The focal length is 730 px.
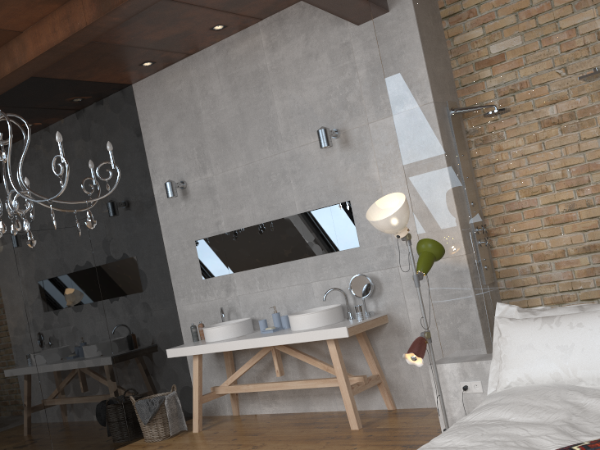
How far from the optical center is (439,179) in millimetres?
4606

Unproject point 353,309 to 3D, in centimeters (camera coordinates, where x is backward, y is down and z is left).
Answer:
(-587, 68, -44)

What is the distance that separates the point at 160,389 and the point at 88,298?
114cm

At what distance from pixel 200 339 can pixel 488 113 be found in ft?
11.9

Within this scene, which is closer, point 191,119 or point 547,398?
point 547,398

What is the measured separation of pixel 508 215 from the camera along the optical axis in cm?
434

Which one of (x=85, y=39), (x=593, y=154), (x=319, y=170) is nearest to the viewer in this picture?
(x=593, y=154)

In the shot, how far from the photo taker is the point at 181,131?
693 centimetres

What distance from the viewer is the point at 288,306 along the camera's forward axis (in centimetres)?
630

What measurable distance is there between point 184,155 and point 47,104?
129cm

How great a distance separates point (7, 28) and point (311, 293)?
3090 mm

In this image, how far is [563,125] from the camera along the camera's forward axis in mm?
4101

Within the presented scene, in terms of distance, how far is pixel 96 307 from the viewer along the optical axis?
6.49 m

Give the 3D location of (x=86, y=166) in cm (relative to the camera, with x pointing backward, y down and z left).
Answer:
(-670, -53, 196)

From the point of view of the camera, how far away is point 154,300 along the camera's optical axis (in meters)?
7.00

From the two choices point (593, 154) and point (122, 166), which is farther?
point (122, 166)

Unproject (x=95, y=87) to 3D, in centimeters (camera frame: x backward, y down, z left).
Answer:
(-695, -131, 194)

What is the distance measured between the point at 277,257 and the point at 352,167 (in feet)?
3.63

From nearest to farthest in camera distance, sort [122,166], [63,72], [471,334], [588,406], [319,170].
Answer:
[588,406], [471,334], [319,170], [63,72], [122,166]

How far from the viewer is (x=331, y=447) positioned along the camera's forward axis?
496cm

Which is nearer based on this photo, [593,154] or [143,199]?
[593,154]

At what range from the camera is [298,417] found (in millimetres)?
6130

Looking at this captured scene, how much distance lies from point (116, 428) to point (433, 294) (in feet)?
10.8
